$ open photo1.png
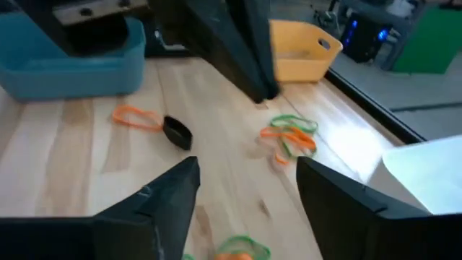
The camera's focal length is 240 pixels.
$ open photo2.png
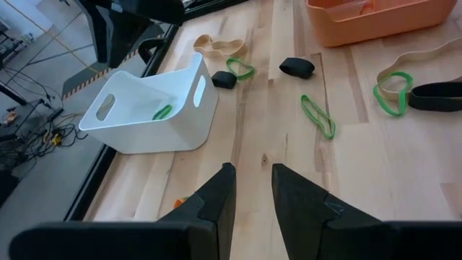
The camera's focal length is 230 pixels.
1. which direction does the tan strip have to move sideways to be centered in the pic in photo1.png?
right
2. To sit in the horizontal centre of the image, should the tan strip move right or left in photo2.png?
left
